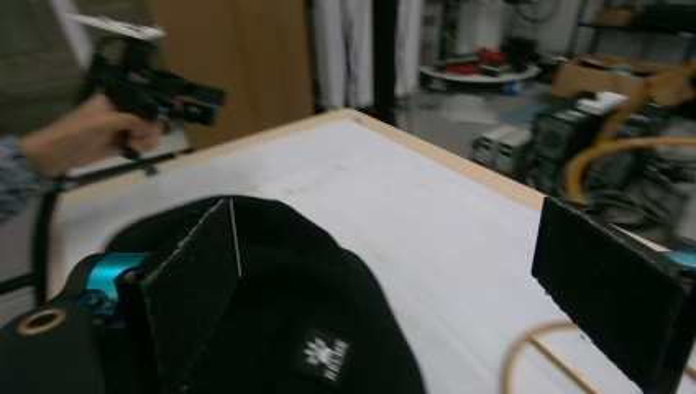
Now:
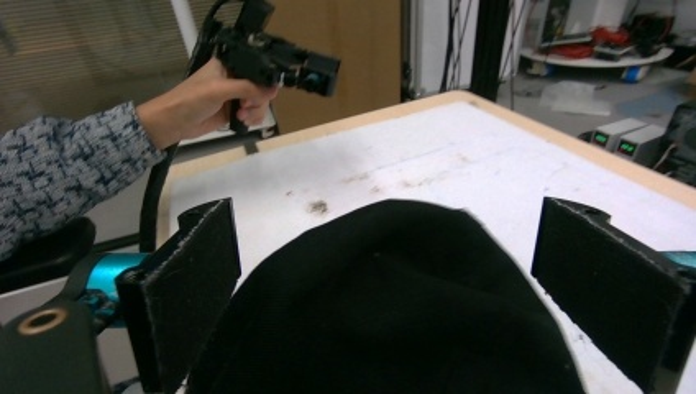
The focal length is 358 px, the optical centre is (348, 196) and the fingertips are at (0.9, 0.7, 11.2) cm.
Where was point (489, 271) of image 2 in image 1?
[296, 239]
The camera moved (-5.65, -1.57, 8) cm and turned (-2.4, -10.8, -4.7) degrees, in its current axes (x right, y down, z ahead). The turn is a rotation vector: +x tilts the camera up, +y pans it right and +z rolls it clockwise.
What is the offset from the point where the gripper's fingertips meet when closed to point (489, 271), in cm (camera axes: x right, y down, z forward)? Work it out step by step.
Match in image 1: (296, 239)
Lens distortion: small
Corrected for the turn = (296, 239) rotated by (2.4, 10.8, 4.7) degrees = (361, 222)
Disparity in x = 361 - 489 = -128 px
Pixels from centre = 361 - 348 = 13 px
Depth = (focal length * move right - pixels from centre * move ahead) / disparity = (358 * (-5.65) - 13 * 8) / (-128) = (-2022.7 - 104) / (-128) = -2126.7 / (-128) = 16.6 cm
Right of the camera = (x - centre x) * depth / focal length = (489 - 348) * 16.6 / 358 = 6.5 cm
Down from the camera = (y - centre y) * depth / focal length = (271 - 196) * 16.6 / 358 = 3.5 cm
Offset = (right, down, depth) - fingertips = (6.5, 3.5, 16.6) - (0.9, 0.7, 11.2) = (5.6, 2.8, 5.4) cm
Between the fingers? no
